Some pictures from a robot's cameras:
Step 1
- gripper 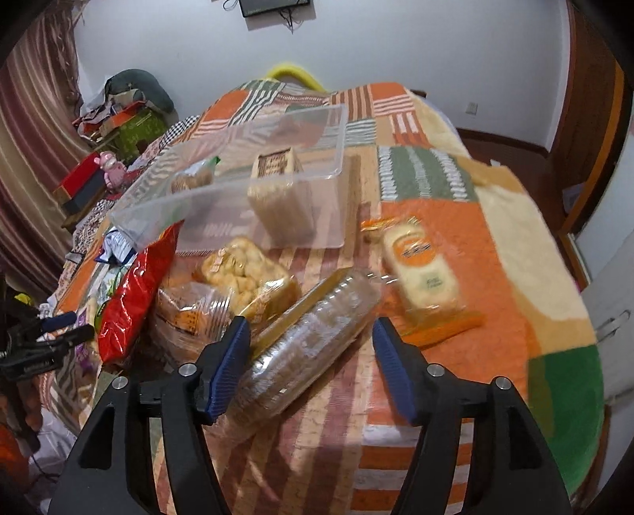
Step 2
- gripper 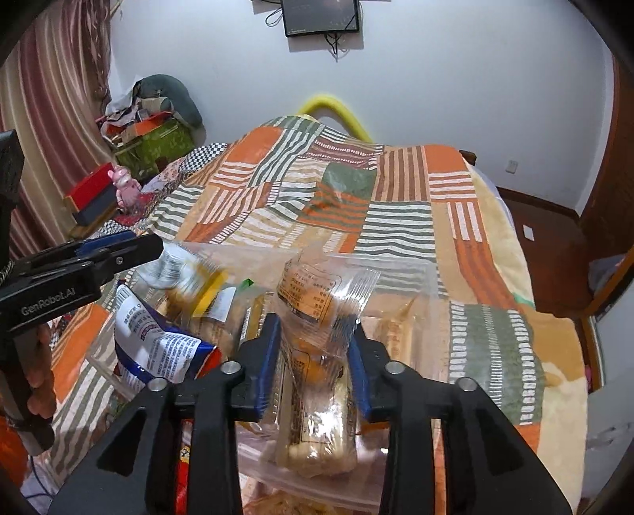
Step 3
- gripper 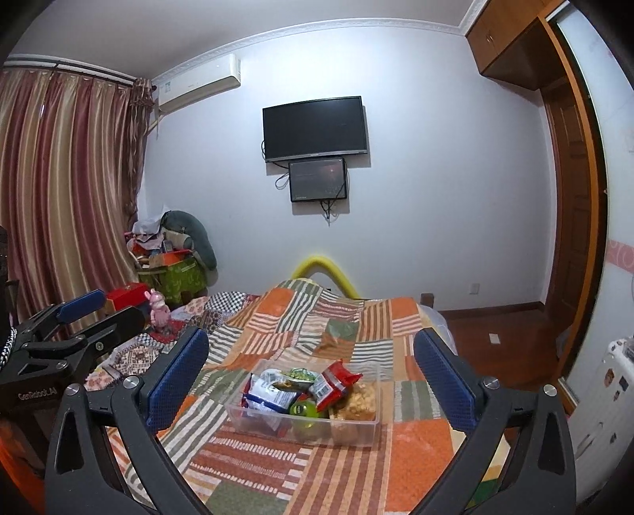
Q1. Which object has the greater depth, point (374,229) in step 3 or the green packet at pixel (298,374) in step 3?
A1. point (374,229) in step 3

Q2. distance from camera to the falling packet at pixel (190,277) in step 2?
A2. 7.2 inches

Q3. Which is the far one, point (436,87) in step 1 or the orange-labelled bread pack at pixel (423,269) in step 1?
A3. point (436,87) in step 1

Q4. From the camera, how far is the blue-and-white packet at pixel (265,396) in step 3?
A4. 14.3 inches

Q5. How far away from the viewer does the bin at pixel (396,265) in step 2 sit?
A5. 6.5 inches

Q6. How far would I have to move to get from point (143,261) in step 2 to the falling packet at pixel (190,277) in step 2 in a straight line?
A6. 2.1 inches

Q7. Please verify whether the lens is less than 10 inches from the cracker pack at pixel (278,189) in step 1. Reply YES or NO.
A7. YES

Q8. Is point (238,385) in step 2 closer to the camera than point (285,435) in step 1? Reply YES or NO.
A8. YES

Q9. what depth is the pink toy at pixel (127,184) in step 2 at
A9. 31.4 inches

